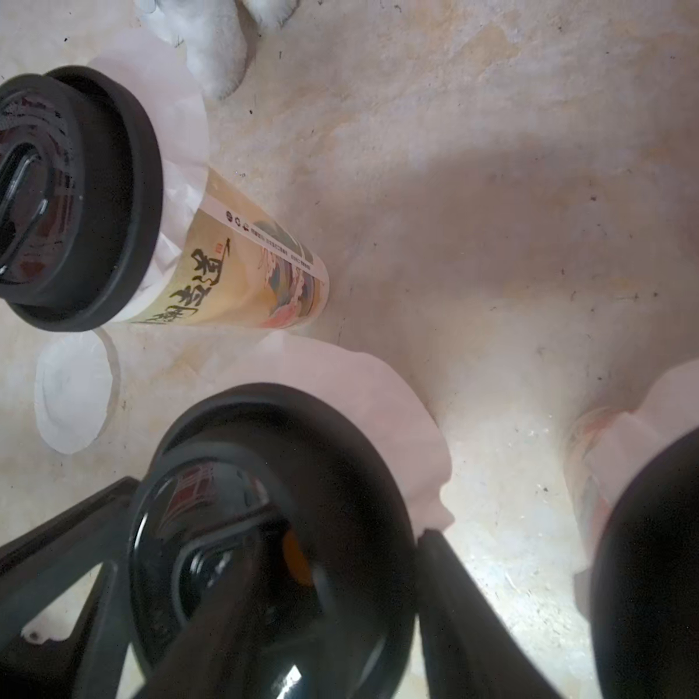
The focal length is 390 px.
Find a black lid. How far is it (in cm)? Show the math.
Position in the image: (53, 224)
Edges: (30, 323), (89, 68)
Apparent size = √((89 − 30)² + (323 − 68)²) = 262 px
True size ≈ 8.0 cm
Distance from the camera = focal length × true size / apparent size = 390 × 8.0 / 262 = 11.9 cm
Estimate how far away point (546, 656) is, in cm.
22.8
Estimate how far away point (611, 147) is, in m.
0.228
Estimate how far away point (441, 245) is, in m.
0.262
